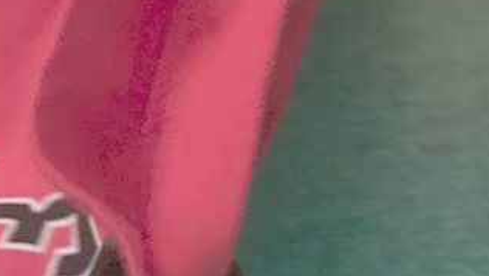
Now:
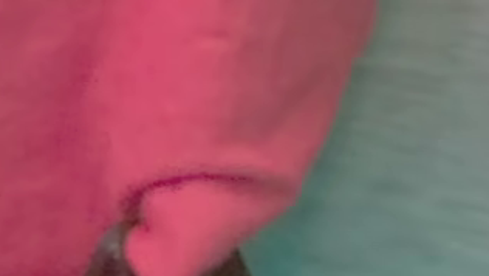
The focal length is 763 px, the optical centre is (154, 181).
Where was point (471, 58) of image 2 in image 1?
[370, 168]
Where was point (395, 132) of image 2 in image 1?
[316, 264]
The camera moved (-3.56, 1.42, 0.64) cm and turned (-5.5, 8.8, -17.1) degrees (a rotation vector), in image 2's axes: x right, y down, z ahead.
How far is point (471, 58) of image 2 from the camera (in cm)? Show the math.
Match in image 1: (370, 168)
Lens distortion: small
Without the rotation = (370, 168) rotated by (5.5, -8.8, 17.1) degrees = (255, 142)
Disparity in x = 255 - 471 = -216 px
Pixels from centre = 255 - 154 = 101 px
Depth = (focal length * move right - pixels from centre * move ahead) / disparity = (763 * (-3.56) - 101 * 0.64) / (-216) = (-2716.28 - 64.64) / (-216) = -2780.92 / (-216) = 12.9 cm
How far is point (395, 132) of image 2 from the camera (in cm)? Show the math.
Match in image 1: (316, 264)
Lens distortion: small
Without the rotation = (316, 264) rotated by (5.5, -8.8, 17.1) degrees = (177, 216)
Disparity in x = 177 - 395 = -218 px
Pixels from centre = 177 - 154 = 23 px
Depth = (focal length * move right - pixels from centre * move ahead) / disparity = (763 * (-3.56) - 23 * 0.64) / (-218) = (-2716.28 - 14.72) / (-218) = -2731 / (-218) = 12.5 cm
